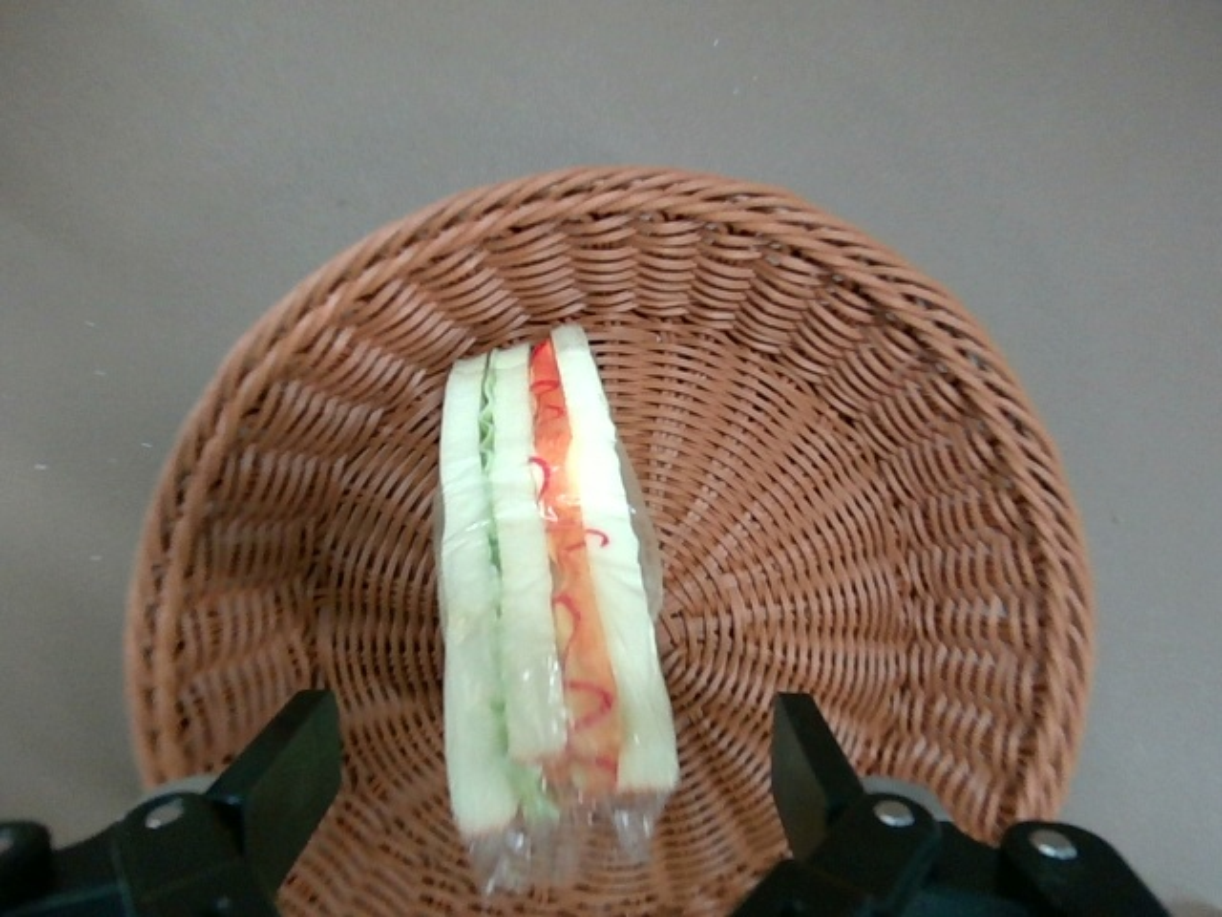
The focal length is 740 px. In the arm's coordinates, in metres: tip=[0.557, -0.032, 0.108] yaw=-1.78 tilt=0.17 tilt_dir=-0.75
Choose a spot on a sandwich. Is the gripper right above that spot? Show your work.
Sandwich: pixel (552, 591)
Where the gripper would land: (561, 705)
Gap right in the picture ≈ -0.002 m
Gap up in the picture ≈ 0.023 m
Picture right, in the arm's axes = (cos(yaw), sin(yaw)) = (cos(-1.78), sin(-1.78)) = (-0.208, -0.978)
Picture up, in the arm's axes = (-sin(yaw), cos(yaw)) = (0.978, -0.208)
Move = gap right × picture right + gap up × picture up = -0.002 × (-0.208, -0.978) + 0.023 × (0.978, -0.208) = (0.023, -0.003) m
Target = tip + move = (0.557, -0.032) + (0.023, -0.003) = (0.580, -0.035) m
Length of the move = √(0.023² + (-0.003)²) = 0.023 m
Lined up (within 0.02 m)? 0.023 ≥ 0.02, so no
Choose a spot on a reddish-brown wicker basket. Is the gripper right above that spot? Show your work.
Reddish-brown wicker basket: pixel (898, 495)
Where the gripper would land: (561, 705)
Gap right in the picture ≈ 0.126 m
Gap up in the picture ≈ 0.039 m
Picture right, in the arm's axes = (cos(yaw), sin(yaw)) = (cos(-1.78), sin(-1.78)) = (-0.208, -0.978)
Picture up, in the arm's axes = (-sin(yaw), cos(yaw)) = (0.978, -0.208)
Move = gap right × picture right + gap up × picture up = 0.126 × (-0.208, -0.978) + 0.039 × (0.978, -0.208) = (0.012, -0.131) m
Target = tip + move = (0.557, -0.032) + (0.012, -0.131) = (0.569, -0.163) m
Length of the move = √(0.012² + (-0.131)²) = 0.132 m
Lined up (within 0.02 m)? 0.132 ≥ 0.02, so no
